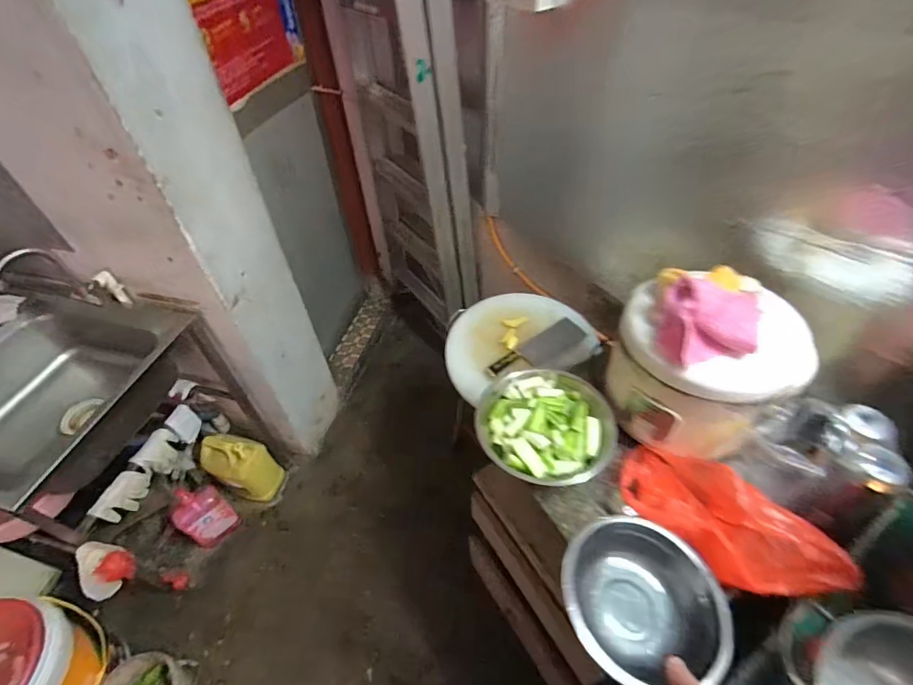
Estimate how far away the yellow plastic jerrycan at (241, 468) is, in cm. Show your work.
Edges: (202, 439), (281, 489)
Real size ≈ 32.0 cm
Size in pixels = √((281 − 202)² + (489 − 439)²) = 93 px
Focal length ≈ 430 px
Distance from the camera = focal length × real size ÷ size in pixels = 430 × 32.0 ÷ 93 = 148.0 cm
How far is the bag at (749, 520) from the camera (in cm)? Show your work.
Edges: (634, 448), (843, 592)
Real size ≈ 37.2 cm
Size in pixels = √((843 − 634)² + (592 − 448)²) = 254 px
Distance from the camera = focal length × real size ÷ size in pixels = 430 × 37.2 ÷ 254 = 63.0 cm
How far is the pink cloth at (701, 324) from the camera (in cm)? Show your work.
Edges: (654, 318), (760, 318)
Real size ≈ 14.7 cm
Size in pixels = 760 − 654 = 106 px
Distance from the camera = focal length × real size ÷ size in pixels = 430 × 14.7 ÷ 106 = 59.6 cm
